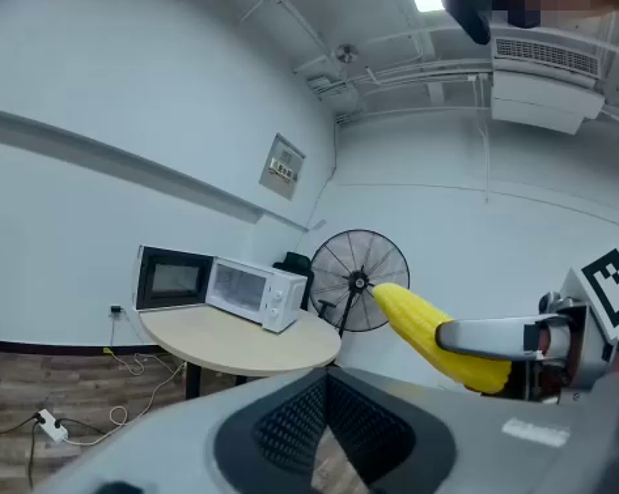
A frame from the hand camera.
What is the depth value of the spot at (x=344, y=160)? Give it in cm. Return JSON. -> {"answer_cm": 243.9}
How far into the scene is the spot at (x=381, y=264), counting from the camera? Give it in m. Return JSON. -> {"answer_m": 1.400}
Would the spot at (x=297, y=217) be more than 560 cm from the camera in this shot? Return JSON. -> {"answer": false}
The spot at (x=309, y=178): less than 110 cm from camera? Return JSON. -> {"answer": false}
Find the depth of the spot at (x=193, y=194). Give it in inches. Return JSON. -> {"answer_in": 59.5}
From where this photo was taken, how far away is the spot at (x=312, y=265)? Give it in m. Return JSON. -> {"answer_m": 1.545}
